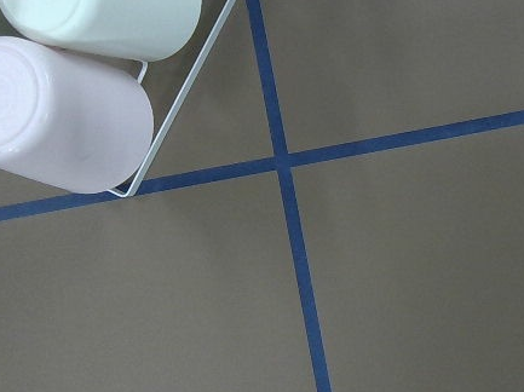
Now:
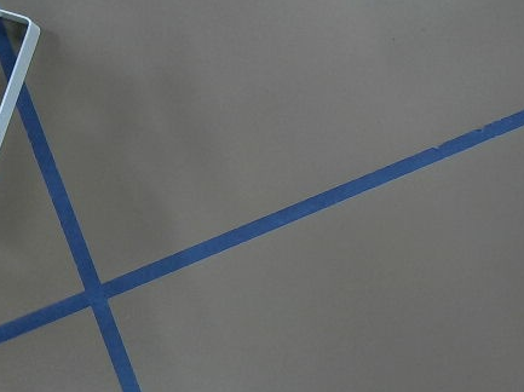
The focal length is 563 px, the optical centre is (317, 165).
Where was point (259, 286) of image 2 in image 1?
[419, 184]
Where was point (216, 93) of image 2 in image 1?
[414, 10]
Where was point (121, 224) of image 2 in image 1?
[313, 107]
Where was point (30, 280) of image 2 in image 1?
[232, 138]
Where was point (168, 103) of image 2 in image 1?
[372, 11]
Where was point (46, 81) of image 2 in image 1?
out of view
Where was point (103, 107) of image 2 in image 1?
[316, 3]
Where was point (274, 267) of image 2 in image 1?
[435, 172]
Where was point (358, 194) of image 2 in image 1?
[521, 124]
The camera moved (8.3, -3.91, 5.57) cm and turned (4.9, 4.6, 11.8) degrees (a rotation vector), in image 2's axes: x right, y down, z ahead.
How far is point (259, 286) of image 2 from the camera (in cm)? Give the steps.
In image 1: (419, 184)
Lens distortion: small
Without the rotation = (419, 184) rotated by (-4.9, -4.6, -11.8) degrees = (380, 215)
Shift in x = 380 - 259 = 121 px
Pixels from centre = 380 - 317 = 63 px
Depth = (focal length * move right - pixels from centre * move ahead) / shift = (563 * 8.3 - 63 * 5.57) / 121 = (4672.9 - 350.91) / 121 = 4321.99 / 121 = 35.7 cm
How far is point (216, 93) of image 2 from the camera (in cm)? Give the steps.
In image 1: (414, 10)
Lens distortion: small
Without the rotation = (414, 10) rotated by (-4.9, -4.6, -11.8) degrees = (339, 50)
Shift in x = 339 - 216 = 123 px
Pixels from centre = 339 - 317 = 22 px
Depth = (focal length * move right - pixels from centre * move ahead) / shift = (563 * 8.3 - 22 * 5.57) / 123 = (4672.9 - 122.54) / 123 = 4550.36 / 123 = 37.0 cm
